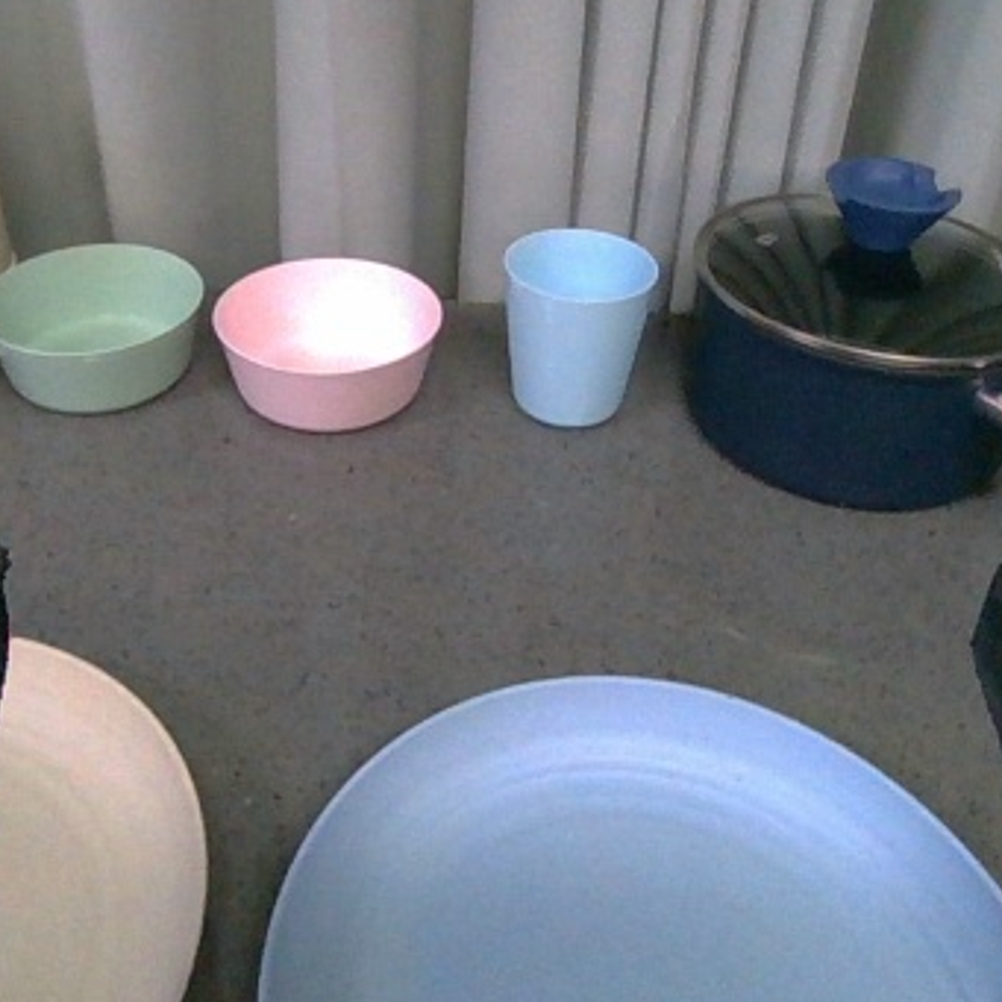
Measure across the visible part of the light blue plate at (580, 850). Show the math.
True size ≈ 20.8 cm
Edges: (301, 850), (965, 850)
Size in pixels = 965 − 301 = 664 px
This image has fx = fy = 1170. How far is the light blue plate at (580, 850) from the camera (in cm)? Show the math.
Distance from the camera = focal length × true size ÷ size in pixels = 1170 × 20.8 ÷ 664 = 36.7 cm
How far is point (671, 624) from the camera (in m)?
0.484
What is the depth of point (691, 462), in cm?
58.1
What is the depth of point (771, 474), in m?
0.561
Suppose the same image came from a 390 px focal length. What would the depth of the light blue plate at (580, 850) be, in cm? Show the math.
Distance from the camera = focal length × true size ÷ size in pixels = 390 × 20.8 ÷ 664 = 12.2 cm
